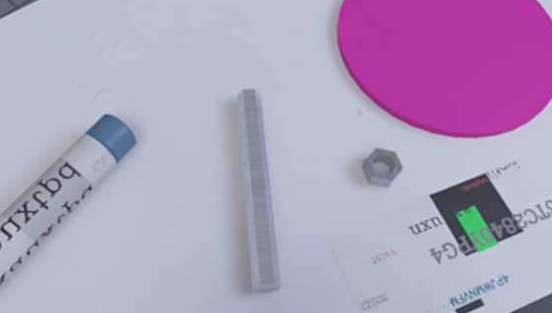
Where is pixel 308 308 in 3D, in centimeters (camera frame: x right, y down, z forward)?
(1.1, 5.2, 20.1)

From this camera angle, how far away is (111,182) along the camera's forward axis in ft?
0.712

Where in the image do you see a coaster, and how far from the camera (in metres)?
(449, 46), 0.256 metres

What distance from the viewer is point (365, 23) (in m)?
0.258

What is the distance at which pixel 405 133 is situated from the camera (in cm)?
23.8

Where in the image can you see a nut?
(384,158)

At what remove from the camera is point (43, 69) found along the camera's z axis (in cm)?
23.8

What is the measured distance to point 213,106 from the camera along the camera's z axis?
0.236 meters

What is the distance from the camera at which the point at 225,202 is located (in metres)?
0.217

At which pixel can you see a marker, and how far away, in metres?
[4, 245], 0.187 metres

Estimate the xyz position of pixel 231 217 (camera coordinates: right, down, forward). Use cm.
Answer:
(-1.6, 2.2, 21.4)

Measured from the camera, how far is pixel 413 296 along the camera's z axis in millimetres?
206

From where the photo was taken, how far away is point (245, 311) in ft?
0.652
